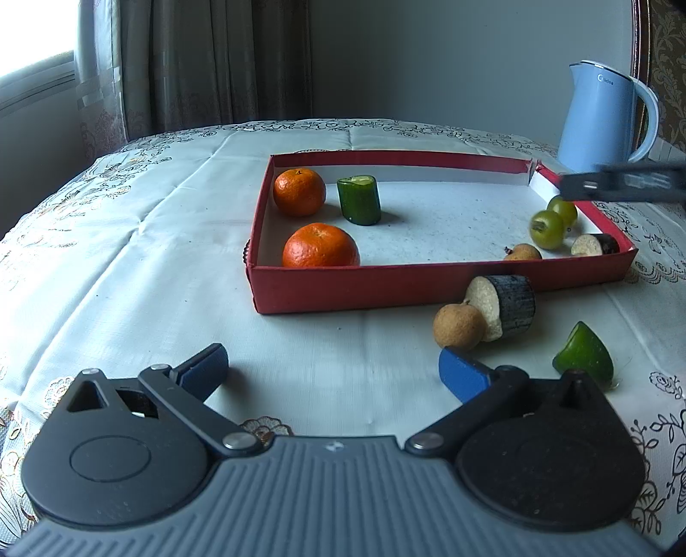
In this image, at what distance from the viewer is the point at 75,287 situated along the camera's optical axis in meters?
0.190

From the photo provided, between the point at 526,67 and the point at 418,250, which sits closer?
the point at 418,250

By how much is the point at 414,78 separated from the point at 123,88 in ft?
3.198

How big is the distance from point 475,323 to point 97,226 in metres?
0.347

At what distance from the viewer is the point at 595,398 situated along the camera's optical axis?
0.211 feet

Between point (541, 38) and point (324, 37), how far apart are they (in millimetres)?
840

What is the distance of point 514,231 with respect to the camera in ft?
0.847

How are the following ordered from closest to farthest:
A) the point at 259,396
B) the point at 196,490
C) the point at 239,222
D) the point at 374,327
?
the point at 196,490, the point at 259,396, the point at 374,327, the point at 239,222

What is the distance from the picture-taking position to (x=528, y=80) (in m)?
0.822

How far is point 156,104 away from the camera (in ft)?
2.021

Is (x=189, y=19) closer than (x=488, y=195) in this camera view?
No

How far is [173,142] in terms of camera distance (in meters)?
0.500

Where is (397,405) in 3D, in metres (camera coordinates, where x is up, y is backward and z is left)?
(-0.060, -0.134, -0.028)

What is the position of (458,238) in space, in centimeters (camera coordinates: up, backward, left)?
(2.7, -24.3, -9.9)

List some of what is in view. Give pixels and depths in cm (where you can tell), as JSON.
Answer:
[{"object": "dark-skinned round slice", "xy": [504, 306], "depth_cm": 14.3}, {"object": "tabletop", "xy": [150, 266], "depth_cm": 21.2}, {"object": "red tray", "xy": [429, 287], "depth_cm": 17.1}, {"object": "green wedge", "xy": [583, 354], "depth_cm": 12.1}, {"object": "brown longan", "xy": [522, 253]}]

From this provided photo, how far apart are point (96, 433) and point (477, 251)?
0.250 meters

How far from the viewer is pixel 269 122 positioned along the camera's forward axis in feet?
1.891

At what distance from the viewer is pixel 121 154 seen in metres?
0.474
